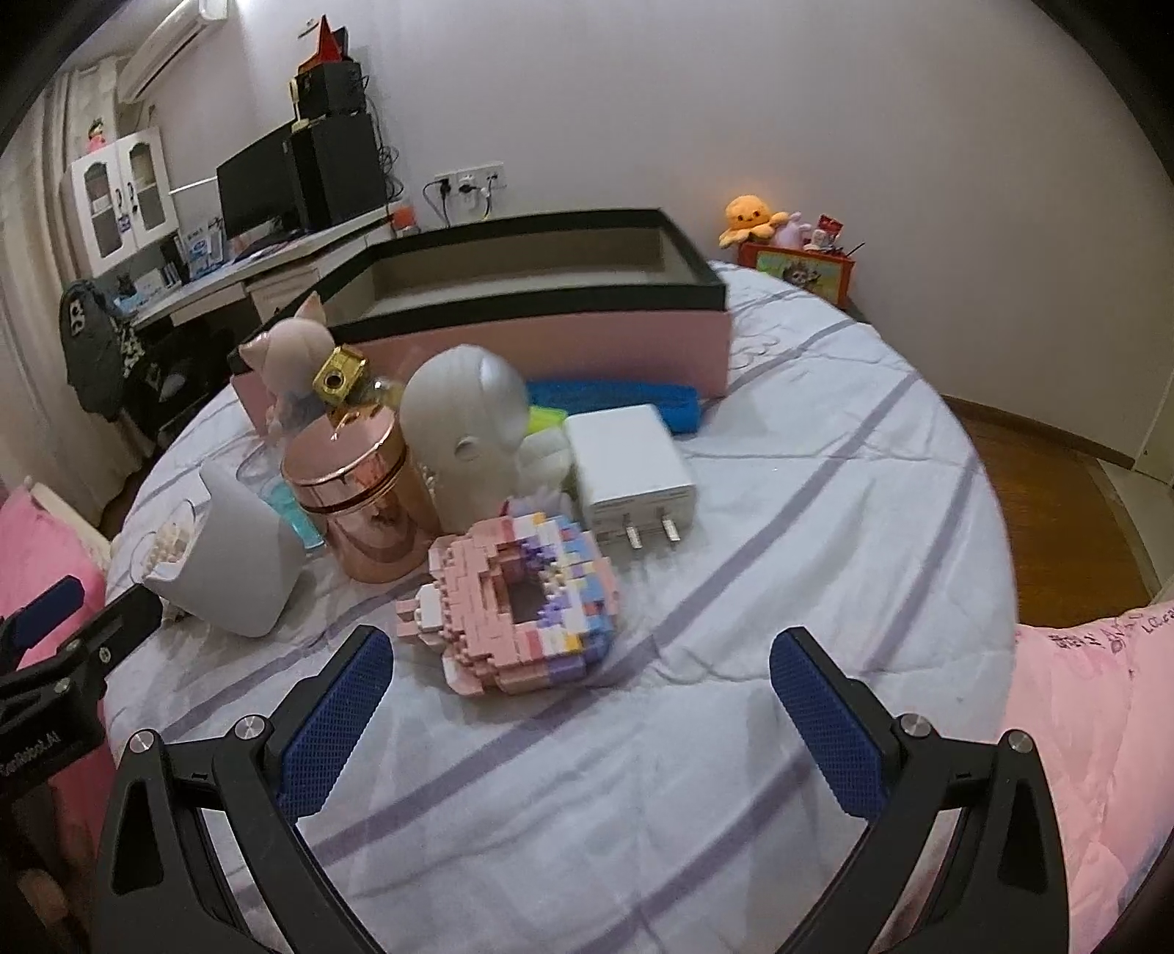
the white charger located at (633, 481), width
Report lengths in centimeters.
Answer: 3.7 centimeters or so.
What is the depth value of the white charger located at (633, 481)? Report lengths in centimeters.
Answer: Roughly 14.8 centimeters from the viewpoint.
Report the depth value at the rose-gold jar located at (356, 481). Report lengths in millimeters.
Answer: Estimated at 125 millimeters.
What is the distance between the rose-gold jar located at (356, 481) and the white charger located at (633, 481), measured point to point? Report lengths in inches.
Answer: My estimate is 3.5 inches.
